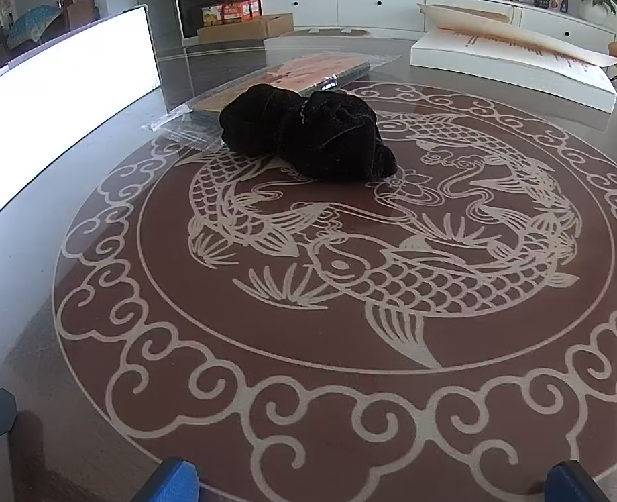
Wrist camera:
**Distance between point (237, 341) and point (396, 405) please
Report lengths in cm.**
Roughly 6.2 centimetres

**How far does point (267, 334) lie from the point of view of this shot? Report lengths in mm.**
Roughly 147 millimetres

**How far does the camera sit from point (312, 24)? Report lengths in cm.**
Roughly 276.3 centimetres

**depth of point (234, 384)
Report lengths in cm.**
Roughly 13.3 centimetres

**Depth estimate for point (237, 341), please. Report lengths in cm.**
Roughly 14.6 centimetres

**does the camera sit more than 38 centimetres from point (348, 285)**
No

